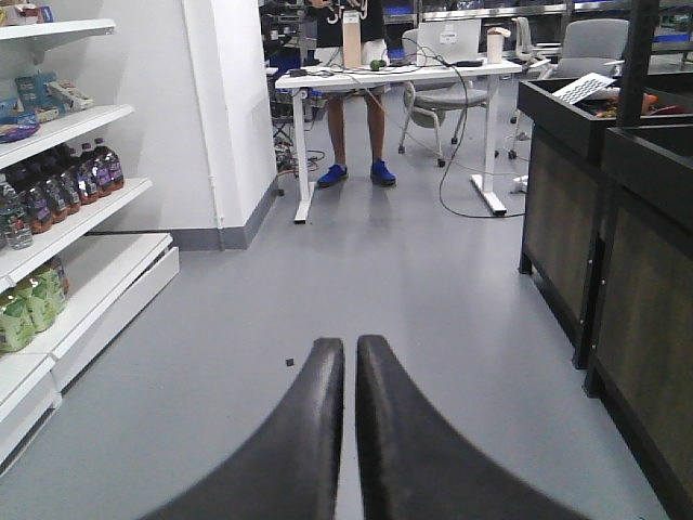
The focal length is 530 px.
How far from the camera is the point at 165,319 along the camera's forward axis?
6.619 ft

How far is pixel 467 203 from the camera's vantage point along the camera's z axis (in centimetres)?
301.5

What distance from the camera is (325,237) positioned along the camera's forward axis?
8.723 ft

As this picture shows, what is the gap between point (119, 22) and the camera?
7.218 ft

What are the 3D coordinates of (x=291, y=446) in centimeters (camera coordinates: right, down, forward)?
(-0.7, 2.8, 7.5)

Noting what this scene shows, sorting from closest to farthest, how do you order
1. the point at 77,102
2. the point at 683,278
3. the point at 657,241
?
the point at 683,278
the point at 657,241
the point at 77,102

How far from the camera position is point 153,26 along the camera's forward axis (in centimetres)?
220.0

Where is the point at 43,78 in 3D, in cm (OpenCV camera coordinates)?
(-112.6, -61.8, 202.5)

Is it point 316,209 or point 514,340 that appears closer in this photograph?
point 514,340

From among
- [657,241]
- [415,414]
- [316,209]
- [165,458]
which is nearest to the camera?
[415,414]

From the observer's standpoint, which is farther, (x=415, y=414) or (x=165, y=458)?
(x=165, y=458)

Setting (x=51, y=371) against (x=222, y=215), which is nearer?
(x=51, y=371)

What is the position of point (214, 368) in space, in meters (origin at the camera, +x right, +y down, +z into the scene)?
(-0.413, 0.400, 1.712)

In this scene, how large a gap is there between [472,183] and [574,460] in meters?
2.234

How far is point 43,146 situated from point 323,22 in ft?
6.222

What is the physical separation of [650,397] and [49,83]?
2174mm

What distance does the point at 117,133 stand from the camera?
2400 millimetres

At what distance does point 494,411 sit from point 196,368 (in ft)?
3.015

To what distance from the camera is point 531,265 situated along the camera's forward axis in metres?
2.189

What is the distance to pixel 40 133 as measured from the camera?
5.473ft

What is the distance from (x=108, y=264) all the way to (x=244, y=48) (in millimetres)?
1248

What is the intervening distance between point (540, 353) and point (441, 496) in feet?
5.806

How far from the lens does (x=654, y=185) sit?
1041 mm
